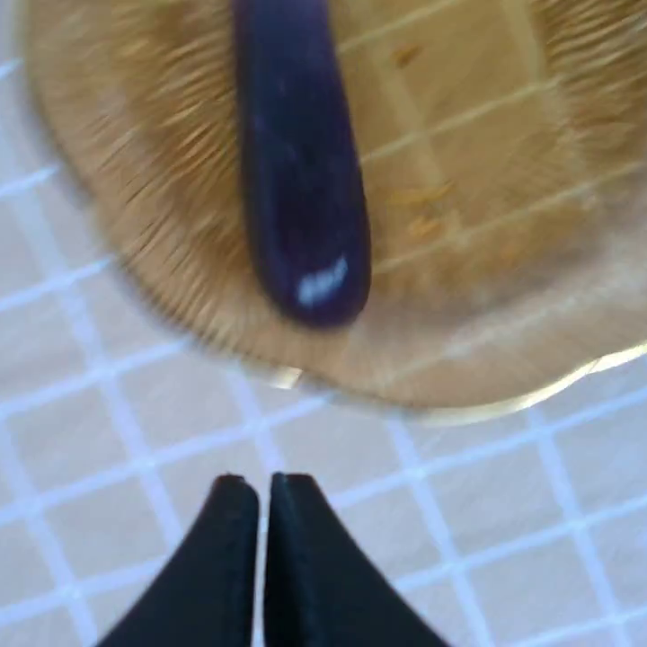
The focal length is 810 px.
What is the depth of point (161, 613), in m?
0.08
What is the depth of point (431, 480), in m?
0.30
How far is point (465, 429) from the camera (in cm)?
29.5
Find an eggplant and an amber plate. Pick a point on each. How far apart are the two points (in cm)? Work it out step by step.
Eggplant: pixel (306, 214), depth ≈ 26.6 cm
Amber plate: pixel (578, 127), depth ≈ 27.9 cm
Difference across the image ≈ 9.9 cm
Depth difference = 27.9 - 26.6 = 1.3 cm
Total distance = sqrt(difference across the image^2 + depth difference^2) = sqrt(9.9^2 + 1.3^2) = 10.0 cm
